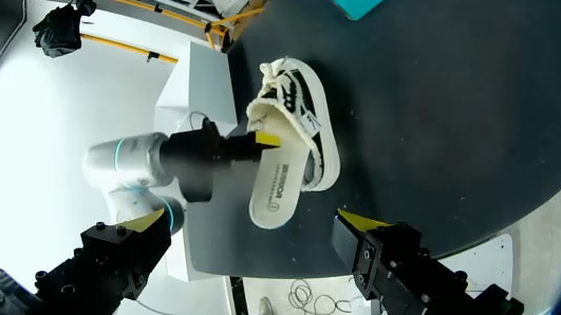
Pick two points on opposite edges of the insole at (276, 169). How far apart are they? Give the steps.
Physical size: about 6.5 cm
Endpoints: (259, 166), (304, 174)
Apparent size = sqrt((304 - 259)^2 + (174 - 166)^2) = 46 px
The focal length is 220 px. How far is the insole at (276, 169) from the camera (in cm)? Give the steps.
Distance = focal length * physical size / apparent size = 220 * 6.5 / 46 = 31.1 cm
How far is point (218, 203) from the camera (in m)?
0.602
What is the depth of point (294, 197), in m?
0.291
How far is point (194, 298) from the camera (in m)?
1.364
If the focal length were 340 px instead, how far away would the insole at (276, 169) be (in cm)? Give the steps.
Distance = focal length * physical size / apparent size = 340 * 6.5 / 46 = 48.0 cm
